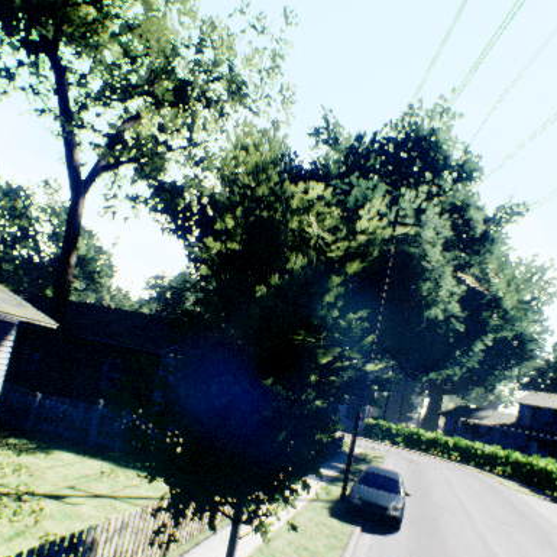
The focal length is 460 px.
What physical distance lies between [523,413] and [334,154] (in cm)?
4173

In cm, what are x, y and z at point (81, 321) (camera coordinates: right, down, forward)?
(-1086, 258, 2595)

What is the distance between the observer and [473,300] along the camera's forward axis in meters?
33.5

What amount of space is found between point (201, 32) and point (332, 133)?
48.1ft

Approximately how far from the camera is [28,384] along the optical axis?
2493 centimetres

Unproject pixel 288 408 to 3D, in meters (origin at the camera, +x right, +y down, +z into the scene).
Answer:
(0.13, 1.64, 5.57)

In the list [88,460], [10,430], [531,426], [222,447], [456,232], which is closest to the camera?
[222,447]

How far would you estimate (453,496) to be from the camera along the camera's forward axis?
23215 millimetres

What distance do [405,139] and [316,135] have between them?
724 centimetres

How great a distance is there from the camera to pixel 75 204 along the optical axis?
2317 cm

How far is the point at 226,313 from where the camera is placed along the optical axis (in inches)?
246

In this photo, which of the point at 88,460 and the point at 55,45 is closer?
the point at 88,460

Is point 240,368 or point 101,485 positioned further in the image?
point 101,485

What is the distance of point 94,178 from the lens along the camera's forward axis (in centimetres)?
2415

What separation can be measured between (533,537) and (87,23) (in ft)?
97.9

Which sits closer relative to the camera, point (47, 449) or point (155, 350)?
point (47, 449)

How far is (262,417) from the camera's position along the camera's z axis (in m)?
6.01

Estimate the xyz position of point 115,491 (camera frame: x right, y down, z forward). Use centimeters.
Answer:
(-479, 627, 1296)

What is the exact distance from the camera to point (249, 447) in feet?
18.4

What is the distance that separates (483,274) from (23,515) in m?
33.7

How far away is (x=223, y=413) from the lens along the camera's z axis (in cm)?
588

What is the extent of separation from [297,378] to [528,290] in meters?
30.5

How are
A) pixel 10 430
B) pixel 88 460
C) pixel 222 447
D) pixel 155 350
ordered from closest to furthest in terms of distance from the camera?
pixel 222 447 < pixel 88 460 < pixel 10 430 < pixel 155 350
